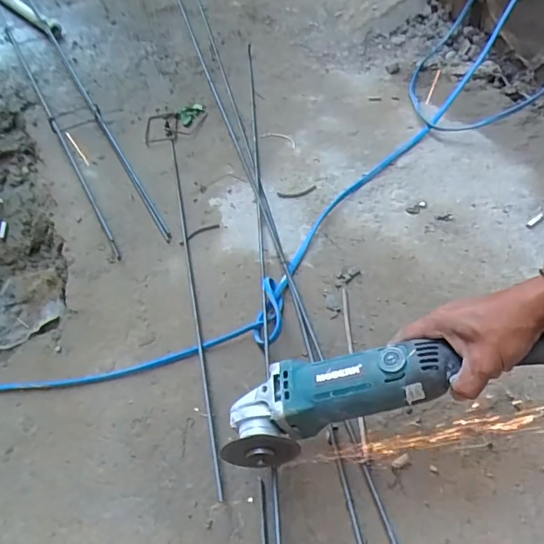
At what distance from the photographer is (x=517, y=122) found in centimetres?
92.0

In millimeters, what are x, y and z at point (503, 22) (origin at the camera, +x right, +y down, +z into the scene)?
(432, -467, 949)

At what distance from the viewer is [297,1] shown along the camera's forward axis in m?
1.282

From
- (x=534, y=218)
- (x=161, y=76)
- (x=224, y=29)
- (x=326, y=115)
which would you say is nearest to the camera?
(x=534, y=218)

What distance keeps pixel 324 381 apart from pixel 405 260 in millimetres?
325

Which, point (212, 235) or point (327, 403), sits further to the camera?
point (212, 235)

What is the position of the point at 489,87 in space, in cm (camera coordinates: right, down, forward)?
(43.3, -36.8, 100.9)

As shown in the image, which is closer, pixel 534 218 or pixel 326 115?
pixel 534 218

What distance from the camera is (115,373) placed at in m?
0.663

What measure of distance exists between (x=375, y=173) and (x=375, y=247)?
0.162 meters

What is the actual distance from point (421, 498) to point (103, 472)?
13.93 inches

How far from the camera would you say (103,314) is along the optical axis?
2.382 feet

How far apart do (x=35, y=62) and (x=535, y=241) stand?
3.807 feet

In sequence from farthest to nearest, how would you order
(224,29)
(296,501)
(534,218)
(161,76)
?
(224,29) → (161,76) → (534,218) → (296,501)

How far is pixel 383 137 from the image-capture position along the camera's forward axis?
939 millimetres

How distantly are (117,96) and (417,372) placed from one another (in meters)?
0.921

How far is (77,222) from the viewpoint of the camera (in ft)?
2.808

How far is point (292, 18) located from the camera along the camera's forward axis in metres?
1.248

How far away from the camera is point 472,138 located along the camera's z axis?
0.898 m

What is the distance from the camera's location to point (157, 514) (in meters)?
0.547

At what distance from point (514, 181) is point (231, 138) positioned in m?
0.506

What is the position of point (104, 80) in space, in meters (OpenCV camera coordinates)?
(-0.379, -0.435, 1.149)

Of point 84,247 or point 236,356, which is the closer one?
point 236,356
